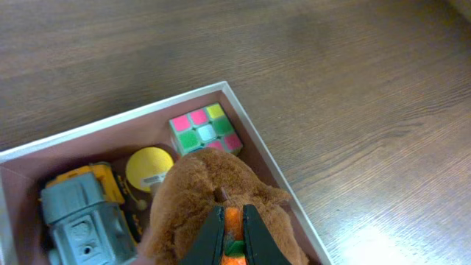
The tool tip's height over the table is 17.8 cm.
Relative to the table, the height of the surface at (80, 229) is 7.3 cm.
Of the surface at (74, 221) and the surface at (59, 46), the surface at (74, 221) is higher.
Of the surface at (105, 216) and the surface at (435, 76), the surface at (105, 216) is higher.
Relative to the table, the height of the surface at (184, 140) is 5.8 cm.
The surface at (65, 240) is 7.1 cm above the table.
